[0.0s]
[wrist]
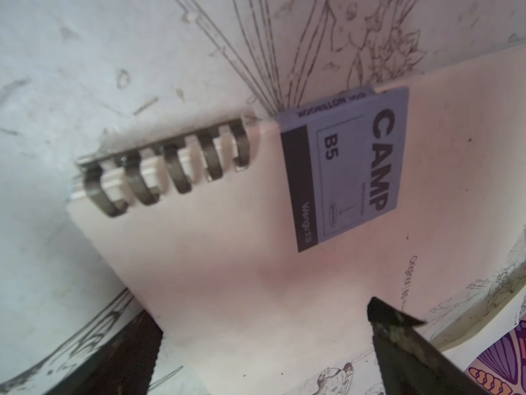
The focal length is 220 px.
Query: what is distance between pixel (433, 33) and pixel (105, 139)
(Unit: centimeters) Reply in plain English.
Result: Close to 12.0 cm.
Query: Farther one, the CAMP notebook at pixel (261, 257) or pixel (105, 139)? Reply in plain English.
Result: Farther: the CAMP notebook at pixel (261, 257)
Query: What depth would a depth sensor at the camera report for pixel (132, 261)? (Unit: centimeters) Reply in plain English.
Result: 7.6 cm.
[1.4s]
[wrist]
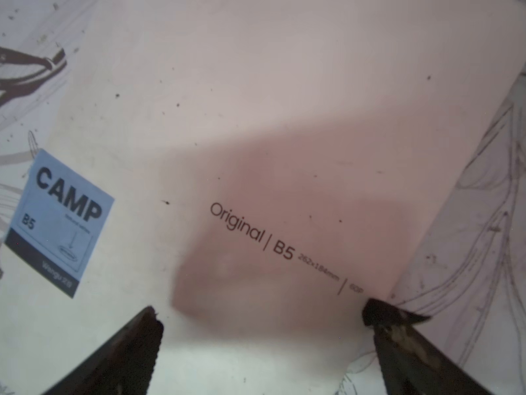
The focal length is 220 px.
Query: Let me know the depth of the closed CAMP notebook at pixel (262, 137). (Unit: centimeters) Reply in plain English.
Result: Maybe 10.5 cm.
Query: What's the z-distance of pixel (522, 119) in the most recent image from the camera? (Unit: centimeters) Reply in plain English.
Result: Depth: 8.7 cm.
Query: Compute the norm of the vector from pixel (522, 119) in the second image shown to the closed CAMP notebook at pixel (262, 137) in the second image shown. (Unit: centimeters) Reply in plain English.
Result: Around 10.6 cm.
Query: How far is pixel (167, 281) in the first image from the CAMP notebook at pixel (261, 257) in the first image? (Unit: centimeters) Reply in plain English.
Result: Roughly 3.7 cm in a straight line.
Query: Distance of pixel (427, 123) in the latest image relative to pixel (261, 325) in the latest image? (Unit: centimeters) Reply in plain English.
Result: ~11.3 cm
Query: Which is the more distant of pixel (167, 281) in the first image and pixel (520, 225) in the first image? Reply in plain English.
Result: Pixel (520, 225) in the first image is further.
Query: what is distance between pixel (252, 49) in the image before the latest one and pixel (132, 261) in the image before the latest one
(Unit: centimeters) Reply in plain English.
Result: Around 7.4 cm.
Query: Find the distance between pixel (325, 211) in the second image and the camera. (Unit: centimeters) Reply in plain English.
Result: I'd say 10.2 cm.
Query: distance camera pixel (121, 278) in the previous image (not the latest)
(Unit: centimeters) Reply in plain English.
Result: About 7.7 cm from the camera.
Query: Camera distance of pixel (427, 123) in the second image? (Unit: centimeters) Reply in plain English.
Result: Approximately 9.3 cm.
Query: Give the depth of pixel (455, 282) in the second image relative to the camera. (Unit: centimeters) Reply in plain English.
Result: The camera is 9.3 cm from pixel (455, 282) in the second image.
